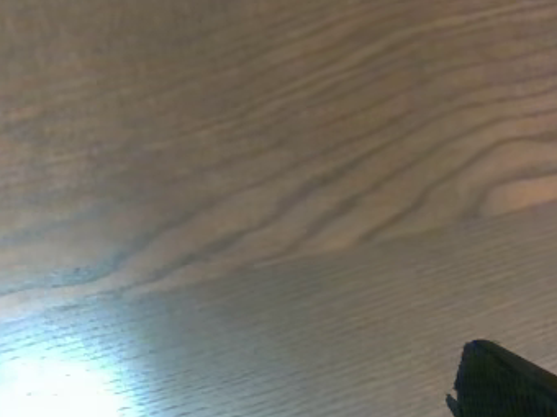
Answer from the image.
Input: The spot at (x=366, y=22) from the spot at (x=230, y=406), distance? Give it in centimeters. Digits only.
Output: 24.5
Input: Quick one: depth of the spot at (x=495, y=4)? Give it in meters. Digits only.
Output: 0.335
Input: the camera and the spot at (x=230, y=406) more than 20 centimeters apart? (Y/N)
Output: Y
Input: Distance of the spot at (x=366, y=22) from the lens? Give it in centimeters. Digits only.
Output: 31.8
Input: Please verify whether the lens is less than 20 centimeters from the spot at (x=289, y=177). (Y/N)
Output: N
